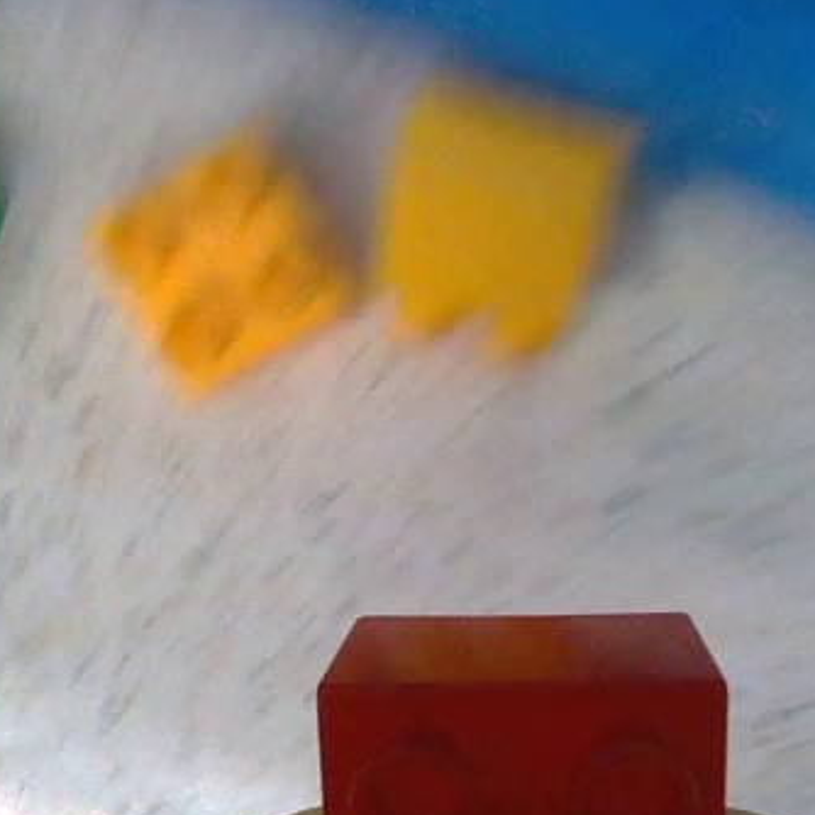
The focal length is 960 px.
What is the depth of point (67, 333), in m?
0.167
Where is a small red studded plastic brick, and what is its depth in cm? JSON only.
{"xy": [525, 764], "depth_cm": 6.7}
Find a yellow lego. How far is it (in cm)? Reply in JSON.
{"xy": [503, 193], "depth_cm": 13.6}
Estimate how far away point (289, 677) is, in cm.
17.7
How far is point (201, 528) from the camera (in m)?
0.172
